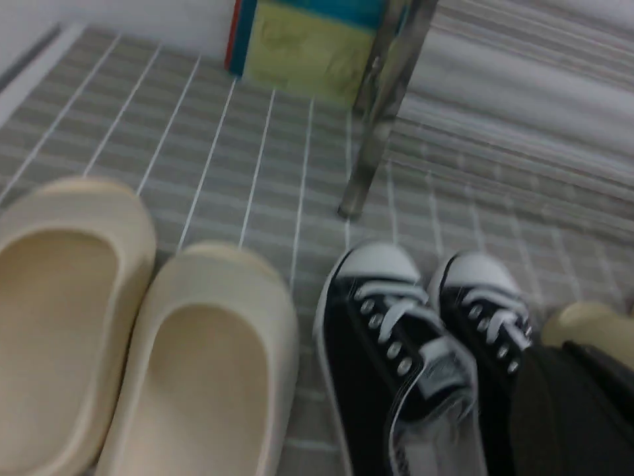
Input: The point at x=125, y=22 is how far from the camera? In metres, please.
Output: 0.704 metres
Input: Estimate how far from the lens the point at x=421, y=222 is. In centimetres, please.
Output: 60.4 centimetres
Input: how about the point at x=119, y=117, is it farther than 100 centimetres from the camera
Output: No
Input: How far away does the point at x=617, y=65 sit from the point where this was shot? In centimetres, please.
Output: 66.6 centimetres
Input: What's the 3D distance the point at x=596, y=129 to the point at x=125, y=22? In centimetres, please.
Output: 58.1 centimetres
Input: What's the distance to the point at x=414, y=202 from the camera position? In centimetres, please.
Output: 62.6 centimetres
